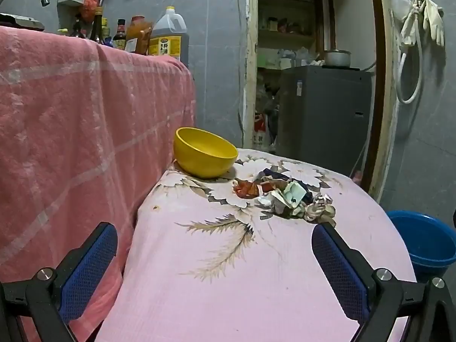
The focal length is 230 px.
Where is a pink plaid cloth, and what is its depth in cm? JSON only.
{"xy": [39, 137], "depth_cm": 13.8}
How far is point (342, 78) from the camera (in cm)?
118.1
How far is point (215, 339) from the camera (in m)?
0.157
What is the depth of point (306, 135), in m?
1.287
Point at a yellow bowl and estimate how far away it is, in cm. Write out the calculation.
Location: (205, 154)
Opposite edges: (173, 142), (231, 165)
Apparent size = sqrt((231 - 173)^2 + (165 - 142)^2) = 62 px
Real size ≈ 12.3 cm
Distance from the camera = focal length * real size / apparent size = 230 * 12.3 / 62 = 45.6 cm
